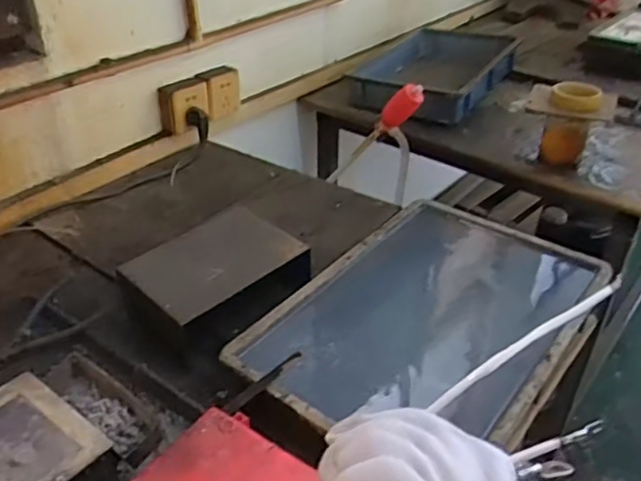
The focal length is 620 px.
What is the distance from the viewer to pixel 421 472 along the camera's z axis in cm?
32.4

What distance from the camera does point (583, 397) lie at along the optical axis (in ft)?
5.632

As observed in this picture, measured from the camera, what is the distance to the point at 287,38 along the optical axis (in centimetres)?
140.6

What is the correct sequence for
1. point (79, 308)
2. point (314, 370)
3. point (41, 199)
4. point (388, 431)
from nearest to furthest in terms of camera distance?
point (388, 431) → point (314, 370) → point (79, 308) → point (41, 199)

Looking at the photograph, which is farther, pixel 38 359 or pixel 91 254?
pixel 91 254

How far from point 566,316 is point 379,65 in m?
1.203

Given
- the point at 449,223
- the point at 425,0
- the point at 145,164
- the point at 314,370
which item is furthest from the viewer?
the point at 425,0

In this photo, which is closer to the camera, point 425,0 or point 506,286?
point 506,286

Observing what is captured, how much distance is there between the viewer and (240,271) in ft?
2.512

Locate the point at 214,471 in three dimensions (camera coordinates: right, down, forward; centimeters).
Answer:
(-8.3, 18.2, 48.8)

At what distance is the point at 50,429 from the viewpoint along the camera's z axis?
562mm

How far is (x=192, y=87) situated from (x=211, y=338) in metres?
0.603

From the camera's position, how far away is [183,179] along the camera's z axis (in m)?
1.174

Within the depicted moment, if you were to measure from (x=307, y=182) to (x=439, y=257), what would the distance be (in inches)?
12.93

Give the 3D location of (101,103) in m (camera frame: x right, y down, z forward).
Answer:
(-0.387, -0.241, 1.094)

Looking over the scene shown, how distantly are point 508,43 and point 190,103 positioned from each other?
2.959ft

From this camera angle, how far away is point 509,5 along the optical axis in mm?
2182

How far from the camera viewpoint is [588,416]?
1.748 m

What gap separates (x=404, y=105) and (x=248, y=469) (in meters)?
0.961

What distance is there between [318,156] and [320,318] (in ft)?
3.135

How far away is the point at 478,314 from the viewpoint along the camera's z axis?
94.2cm

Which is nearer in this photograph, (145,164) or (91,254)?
(91,254)

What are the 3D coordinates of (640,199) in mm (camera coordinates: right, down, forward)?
(610, -78, 1187)
